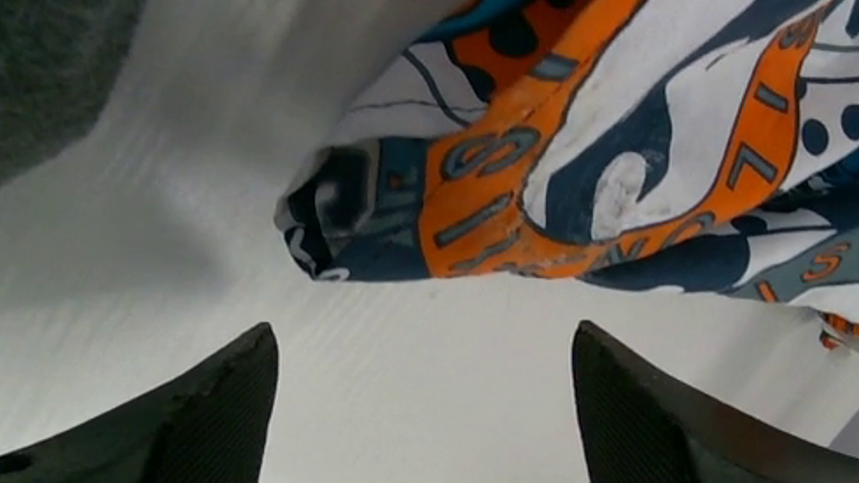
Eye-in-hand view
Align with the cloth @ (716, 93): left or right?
right
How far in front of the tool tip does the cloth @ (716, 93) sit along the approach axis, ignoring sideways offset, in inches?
2.8
